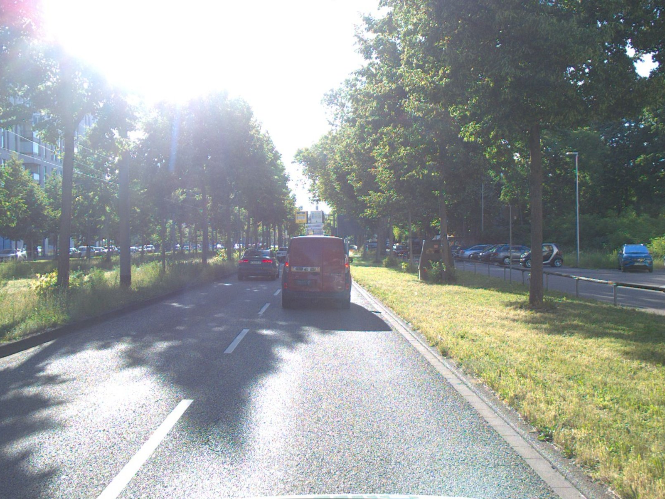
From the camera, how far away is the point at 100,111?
17.6 m

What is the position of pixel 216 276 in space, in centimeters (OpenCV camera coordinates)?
(-515, 114, 2974)

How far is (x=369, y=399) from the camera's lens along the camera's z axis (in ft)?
23.0

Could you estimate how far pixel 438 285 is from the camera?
25.5 m

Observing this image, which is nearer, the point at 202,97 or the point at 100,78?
the point at 100,78

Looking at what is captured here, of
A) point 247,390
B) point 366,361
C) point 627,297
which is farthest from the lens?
point 627,297

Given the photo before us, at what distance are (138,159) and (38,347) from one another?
1598 cm

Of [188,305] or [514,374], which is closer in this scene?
[514,374]

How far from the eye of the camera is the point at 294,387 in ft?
24.4

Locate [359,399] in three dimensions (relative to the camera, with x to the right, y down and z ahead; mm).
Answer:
(276, 1459, 6862)

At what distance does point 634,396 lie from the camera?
6578mm

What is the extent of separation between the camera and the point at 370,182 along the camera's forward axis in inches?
1713

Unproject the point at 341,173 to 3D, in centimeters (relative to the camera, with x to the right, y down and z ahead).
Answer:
(76, -583, 5399)

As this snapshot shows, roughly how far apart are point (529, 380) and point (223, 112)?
30.8 meters

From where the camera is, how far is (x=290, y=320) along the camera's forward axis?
14.3 metres

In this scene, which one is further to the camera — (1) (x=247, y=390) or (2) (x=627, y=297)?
(2) (x=627, y=297)

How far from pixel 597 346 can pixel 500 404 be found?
3.98 metres

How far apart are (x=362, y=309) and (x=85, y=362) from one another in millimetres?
9374

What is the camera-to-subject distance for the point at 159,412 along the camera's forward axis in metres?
6.42

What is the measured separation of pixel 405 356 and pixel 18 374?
5.10 m

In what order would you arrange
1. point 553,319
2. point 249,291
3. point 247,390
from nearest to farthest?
point 247,390, point 553,319, point 249,291

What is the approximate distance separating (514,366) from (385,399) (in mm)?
2111

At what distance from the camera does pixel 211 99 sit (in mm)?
32593
